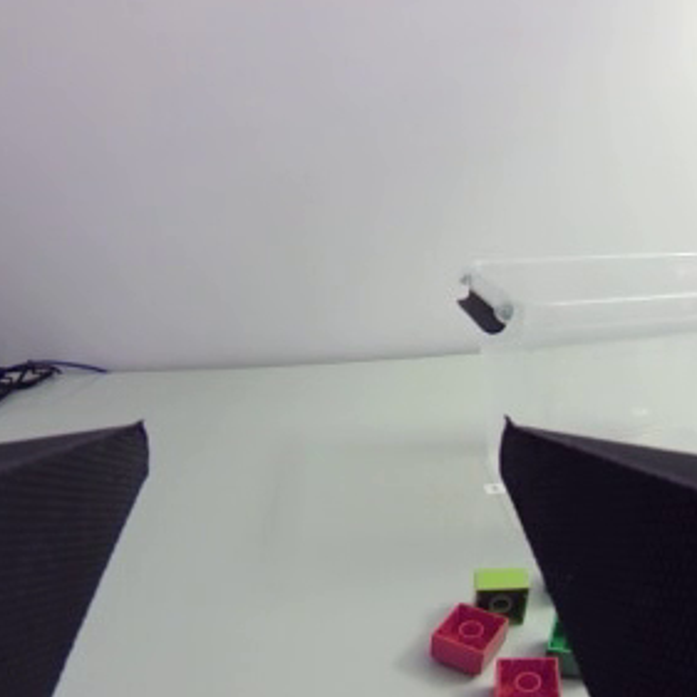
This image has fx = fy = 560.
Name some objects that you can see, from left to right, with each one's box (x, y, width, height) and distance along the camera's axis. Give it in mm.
red toy brick: [432, 603, 76, 72]; 251 mm
lime green toy brick: [474, 568, 57, 57]; 272 mm

